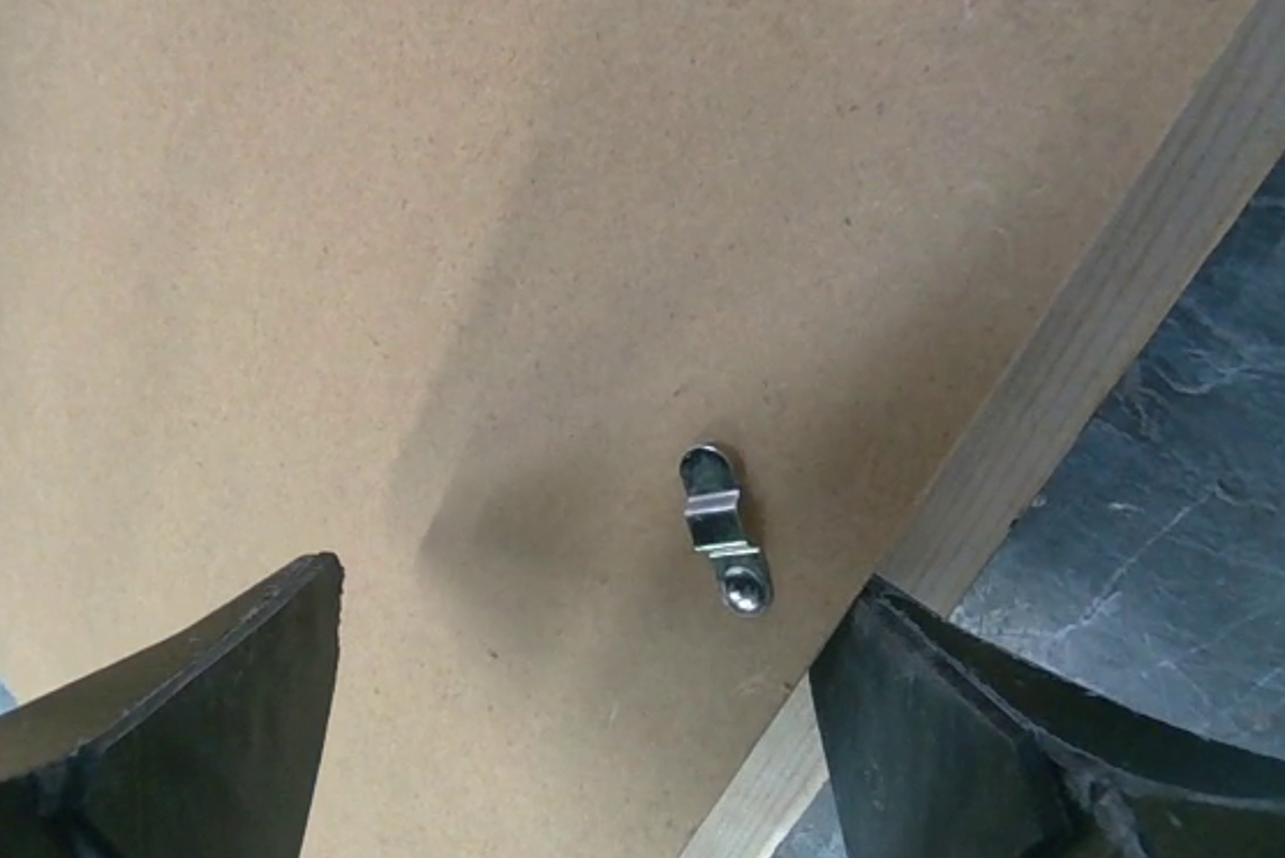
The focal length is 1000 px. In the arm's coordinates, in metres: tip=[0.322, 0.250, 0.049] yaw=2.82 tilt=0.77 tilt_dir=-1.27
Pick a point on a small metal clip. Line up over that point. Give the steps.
Small metal clip: pixel (712, 509)
Where the gripper would land: (603, 552)
Gap right in the picture: about 0.020 m
Gap up in the picture: about 0.012 m
Picture right, in the arm's axes = (cos(yaw), sin(yaw)) = (cos(2.82), sin(2.82)) = (-0.949, 0.316)
Picture up, in the arm's axes = (-sin(yaw), cos(yaw)) = (-0.316, -0.949)
Move = gap right * picture right + gap up * picture up = 0.020 * (-0.949, 0.316) + 0.012 * (-0.316, -0.949) = (-0.023, -0.005) m
New position = tip + move = (0.322, 0.250) + (-0.023, -0.005) = (0.299, 0.245) m
Distance to move = sqrt((-0.023)^2 + (-0.005)^2) = 0.024 m
Lined up already (within 0.02 m)? 0.024 >= 0.02, so no
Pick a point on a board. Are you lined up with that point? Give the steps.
Board: pixel (278, 227)
Where the gripper would land: (603, 552)
Gap right in the picture: about -0.070 m
Gap up in the picture: about 0.048 m
Picture right, in the arm's axes = (cos(yaw), sin(yaw)) = (cos(2.82), sin(2.82)) = (-0.949, 0.316)
Picture up, in the arm's axes = (-sin(yaw), cos(yaw)) = (-0.316, -0.949)
Move = gap right * picture right + gap up * picture up = -0.070 * (-0.949, 0.316) + 0.048 * (-0.316, -0.949) = (0.051, -0.068) m
New position = tip + move = (0.322, 0.250) + (0.051, -0.068) = (0.373, 0.182) m
Distance to move = sqrt(0.051^2 + (-0.068)^2) = 0.085 m
Lined up (within 0.02 m)? 0.085 >= 0.02, so no
